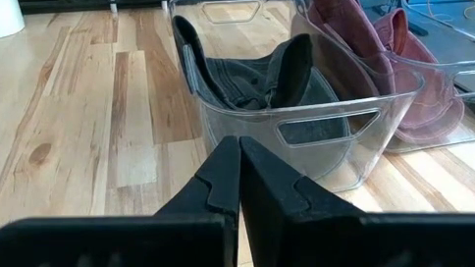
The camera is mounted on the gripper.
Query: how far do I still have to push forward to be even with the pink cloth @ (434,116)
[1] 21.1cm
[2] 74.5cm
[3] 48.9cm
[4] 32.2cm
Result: [1] 21.1cm
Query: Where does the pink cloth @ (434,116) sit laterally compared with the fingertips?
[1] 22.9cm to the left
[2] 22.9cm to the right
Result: [2] 22.9cm to the right
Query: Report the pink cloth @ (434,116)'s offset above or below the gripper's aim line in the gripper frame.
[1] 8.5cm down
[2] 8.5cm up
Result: [1] 8.5cm down
